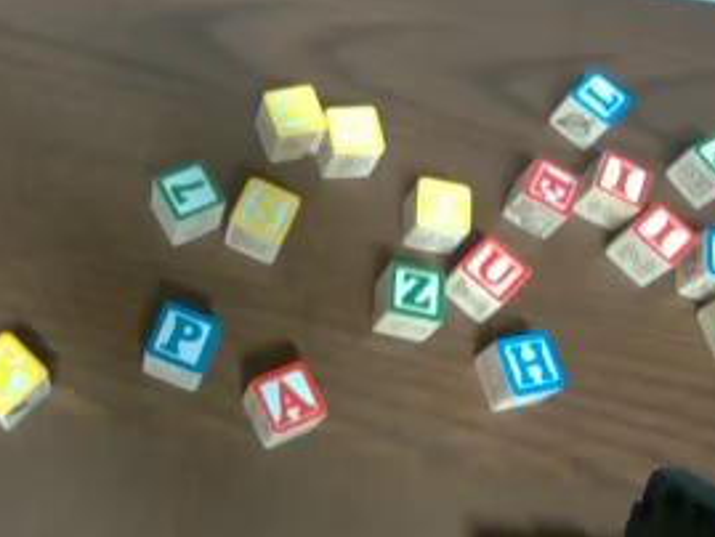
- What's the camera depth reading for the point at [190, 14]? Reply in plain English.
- Close to 0.533 m.
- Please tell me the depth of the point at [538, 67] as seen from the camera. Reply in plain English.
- Its depth is about 0.586 m.
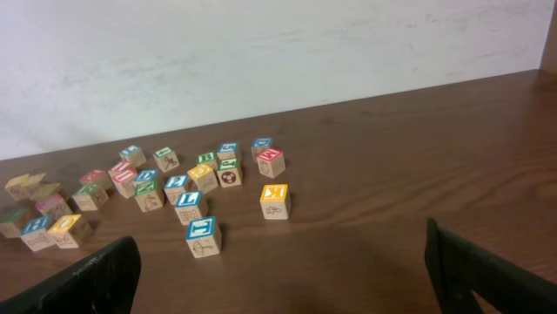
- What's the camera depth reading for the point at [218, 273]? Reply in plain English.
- Close to 0.292 m.
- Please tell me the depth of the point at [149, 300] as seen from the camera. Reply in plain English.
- Its depth is about 0.278 m.
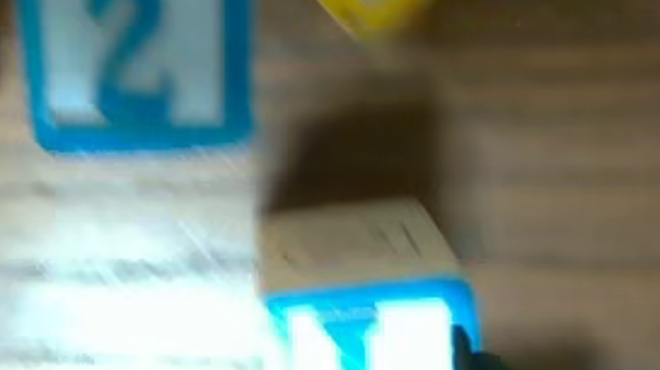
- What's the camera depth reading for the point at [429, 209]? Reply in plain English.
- Close to 0.143 m.
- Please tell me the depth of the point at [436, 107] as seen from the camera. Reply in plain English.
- Its depth is about 0.137 m.
